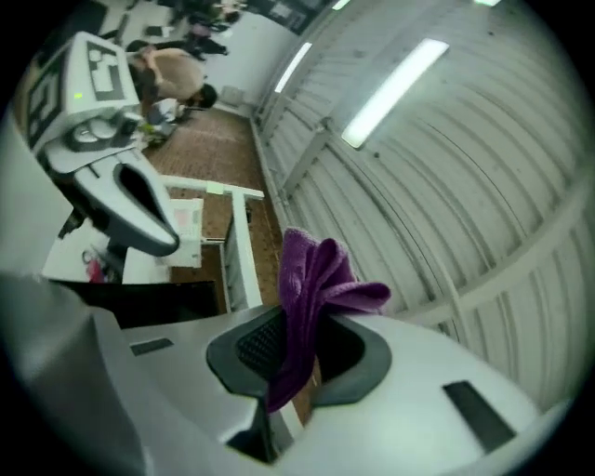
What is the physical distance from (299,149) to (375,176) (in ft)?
4.771

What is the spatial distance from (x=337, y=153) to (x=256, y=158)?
5.244ft

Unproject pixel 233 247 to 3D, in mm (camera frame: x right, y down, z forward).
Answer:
(-410, 84, 801)

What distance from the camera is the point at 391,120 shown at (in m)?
0.950

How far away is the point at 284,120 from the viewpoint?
2565 mm

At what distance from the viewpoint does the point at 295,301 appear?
0.292ft

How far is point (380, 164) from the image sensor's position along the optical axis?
1090mm

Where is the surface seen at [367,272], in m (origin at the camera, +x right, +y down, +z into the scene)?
(0.598, 0.351, 1.175)

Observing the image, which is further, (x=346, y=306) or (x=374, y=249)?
(x=374, y=249)

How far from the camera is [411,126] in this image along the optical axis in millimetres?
825

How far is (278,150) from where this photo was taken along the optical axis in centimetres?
267.9

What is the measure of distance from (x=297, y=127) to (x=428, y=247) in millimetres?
2645

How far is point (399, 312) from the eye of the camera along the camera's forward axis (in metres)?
0.873

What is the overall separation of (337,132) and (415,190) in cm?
79.7

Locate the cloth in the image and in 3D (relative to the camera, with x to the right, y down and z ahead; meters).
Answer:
[311, 279], at (0.007, 0.031, 0.093)

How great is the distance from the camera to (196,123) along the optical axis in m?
2.035

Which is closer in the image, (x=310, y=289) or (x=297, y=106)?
(x=310, y=289)

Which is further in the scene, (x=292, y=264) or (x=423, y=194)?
(x=423, y=194)
